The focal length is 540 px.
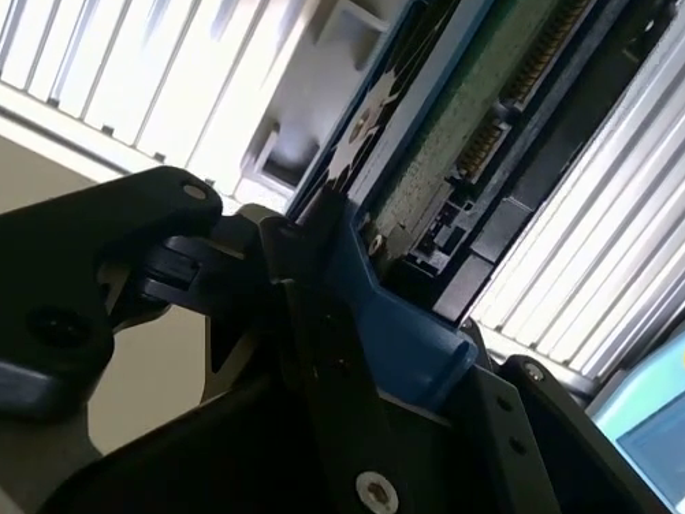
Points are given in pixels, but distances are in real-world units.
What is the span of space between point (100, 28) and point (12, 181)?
14.3cm

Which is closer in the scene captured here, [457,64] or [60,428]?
[60,428]

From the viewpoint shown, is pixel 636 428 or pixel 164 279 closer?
pixel 164 279

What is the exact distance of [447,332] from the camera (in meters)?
0.11

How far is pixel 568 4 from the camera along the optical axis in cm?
10.4

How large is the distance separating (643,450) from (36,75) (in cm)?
59.2

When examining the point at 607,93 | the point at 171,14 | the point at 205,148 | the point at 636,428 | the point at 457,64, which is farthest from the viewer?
the point at 636,428

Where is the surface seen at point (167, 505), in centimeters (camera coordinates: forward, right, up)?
(6.1, -2.0, -2.8)

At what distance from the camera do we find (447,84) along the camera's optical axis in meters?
0.13

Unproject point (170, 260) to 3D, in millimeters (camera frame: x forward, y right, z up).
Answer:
(107, -34, -1)

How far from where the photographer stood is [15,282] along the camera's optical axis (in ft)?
0.23

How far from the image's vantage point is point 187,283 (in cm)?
10.9

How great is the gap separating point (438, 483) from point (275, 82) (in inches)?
13.86

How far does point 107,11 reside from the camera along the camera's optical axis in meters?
0.37

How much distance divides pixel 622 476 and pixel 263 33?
359 millimetres

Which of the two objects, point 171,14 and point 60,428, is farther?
point 171,14

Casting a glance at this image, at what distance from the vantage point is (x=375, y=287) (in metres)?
0.11

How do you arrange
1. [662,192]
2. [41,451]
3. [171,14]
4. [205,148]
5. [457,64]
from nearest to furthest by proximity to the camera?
[41,451] → [457,64] → [171,14] → [205,148] → [662,192]

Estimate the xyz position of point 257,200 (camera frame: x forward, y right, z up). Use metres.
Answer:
(0.425, -0.066, 0.044)

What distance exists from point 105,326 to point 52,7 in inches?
15.07

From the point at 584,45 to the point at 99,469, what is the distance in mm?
108

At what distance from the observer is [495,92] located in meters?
0.11

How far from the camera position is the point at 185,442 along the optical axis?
0.229 ft
